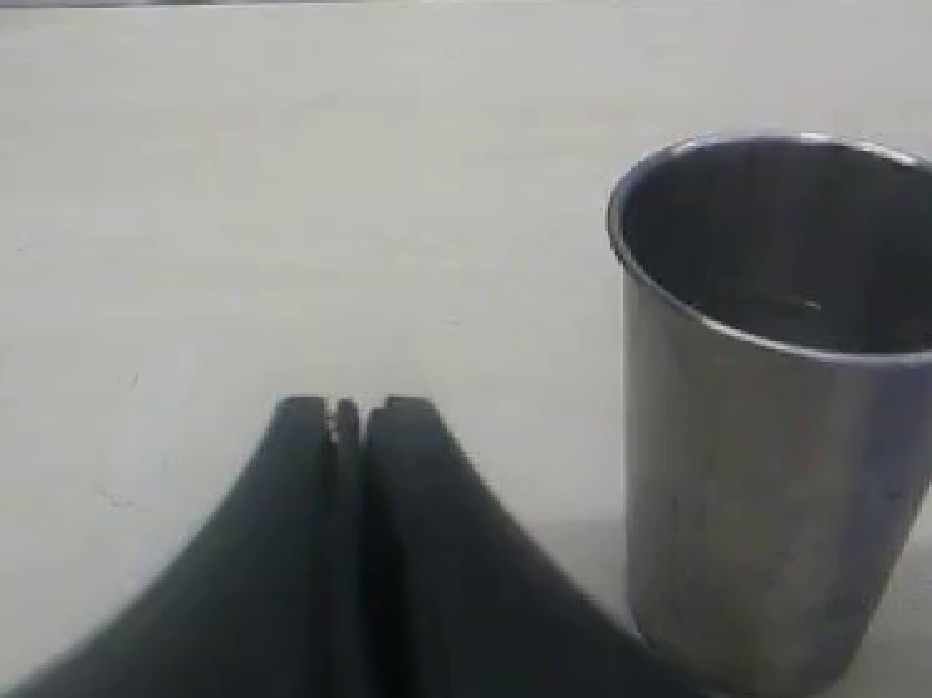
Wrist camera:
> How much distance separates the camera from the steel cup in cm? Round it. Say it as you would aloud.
Twenty-four centimetres
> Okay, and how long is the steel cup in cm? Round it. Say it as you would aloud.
Thirteen centimetres
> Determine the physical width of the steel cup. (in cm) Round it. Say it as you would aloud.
Seven centimetres
